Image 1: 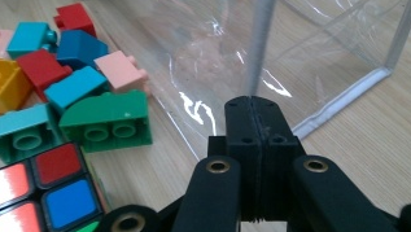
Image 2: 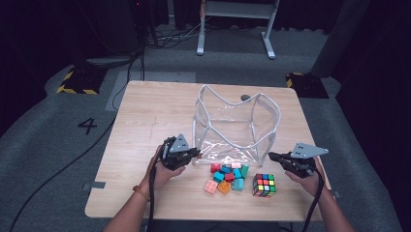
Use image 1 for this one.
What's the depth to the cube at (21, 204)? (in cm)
Approximately 10.6 centimetres.
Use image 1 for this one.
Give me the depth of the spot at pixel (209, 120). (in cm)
Approximately 20.8 centimetres.
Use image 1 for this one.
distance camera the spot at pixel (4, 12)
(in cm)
Approximately 26.8 centimetres.
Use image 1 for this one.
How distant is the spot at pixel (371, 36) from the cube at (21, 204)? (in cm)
Approximately 32.1 centimetres.
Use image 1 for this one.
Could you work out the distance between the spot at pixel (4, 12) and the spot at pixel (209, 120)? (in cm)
Approximately 22.2 centimetres.
